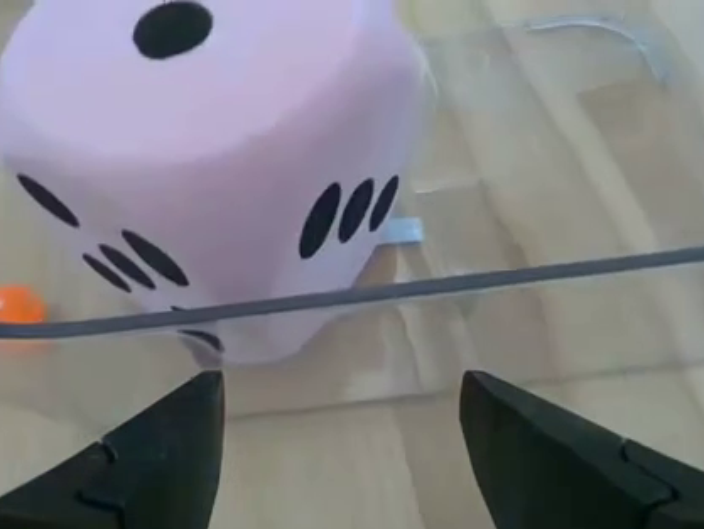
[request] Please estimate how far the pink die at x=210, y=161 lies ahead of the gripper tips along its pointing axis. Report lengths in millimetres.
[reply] 12 mm
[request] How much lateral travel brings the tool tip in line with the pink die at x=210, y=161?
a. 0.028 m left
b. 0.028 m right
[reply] a.
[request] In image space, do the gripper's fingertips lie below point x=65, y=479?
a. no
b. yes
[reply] a.
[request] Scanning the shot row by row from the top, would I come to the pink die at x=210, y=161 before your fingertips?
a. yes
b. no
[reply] a.
